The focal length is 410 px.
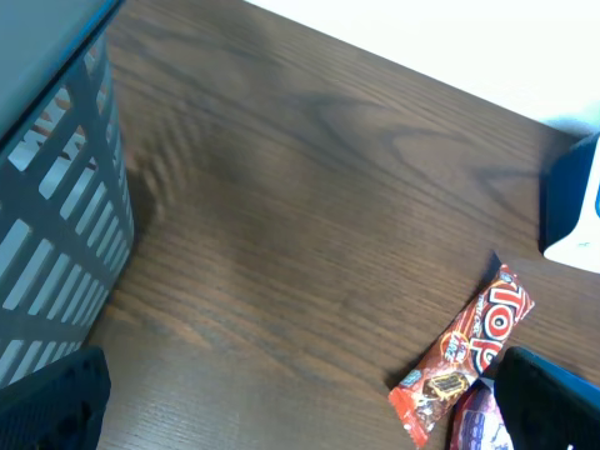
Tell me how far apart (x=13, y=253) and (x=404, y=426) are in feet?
1.029

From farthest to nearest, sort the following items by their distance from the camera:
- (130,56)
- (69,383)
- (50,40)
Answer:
(130,56) > (50,40) > (69,383)

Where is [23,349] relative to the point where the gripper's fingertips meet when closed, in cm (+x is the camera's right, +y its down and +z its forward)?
(-13.2, 2.6, 9.7)

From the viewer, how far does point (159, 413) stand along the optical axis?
30.2 centimetres

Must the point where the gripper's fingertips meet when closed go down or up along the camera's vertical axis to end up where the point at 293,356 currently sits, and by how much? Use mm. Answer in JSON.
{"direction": "down", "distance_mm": 75}

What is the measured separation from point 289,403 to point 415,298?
147 millimetres

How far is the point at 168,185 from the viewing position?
356mm

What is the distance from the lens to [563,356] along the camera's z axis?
391 mm

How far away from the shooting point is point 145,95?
0.377 m

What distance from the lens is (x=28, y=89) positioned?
97mm

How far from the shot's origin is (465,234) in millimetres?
406

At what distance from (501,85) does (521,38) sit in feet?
0.211

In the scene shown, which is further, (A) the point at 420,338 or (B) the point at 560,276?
(B) the point at 560,276

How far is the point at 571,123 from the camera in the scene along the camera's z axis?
0.462 metres

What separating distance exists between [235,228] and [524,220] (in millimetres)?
302

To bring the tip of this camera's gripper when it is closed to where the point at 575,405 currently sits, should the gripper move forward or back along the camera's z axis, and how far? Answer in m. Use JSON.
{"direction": "back", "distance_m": 0.027}

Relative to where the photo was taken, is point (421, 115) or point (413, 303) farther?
point (421, 115)

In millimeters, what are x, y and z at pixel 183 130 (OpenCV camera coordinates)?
(-108, -87, 374)

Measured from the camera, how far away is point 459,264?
1.294 feet

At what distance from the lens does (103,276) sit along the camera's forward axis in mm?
283

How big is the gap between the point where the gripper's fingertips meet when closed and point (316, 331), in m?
0.257

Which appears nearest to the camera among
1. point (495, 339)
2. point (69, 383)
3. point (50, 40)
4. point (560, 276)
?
point (69, 383)

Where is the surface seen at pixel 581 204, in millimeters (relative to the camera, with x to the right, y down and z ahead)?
(258, -19, 368)

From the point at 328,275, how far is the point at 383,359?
0.283ft

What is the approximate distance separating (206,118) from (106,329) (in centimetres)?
20.4

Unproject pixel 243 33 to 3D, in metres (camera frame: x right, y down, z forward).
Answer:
(-0.059, -0.200, 0.422)

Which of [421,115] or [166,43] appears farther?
[421,115]
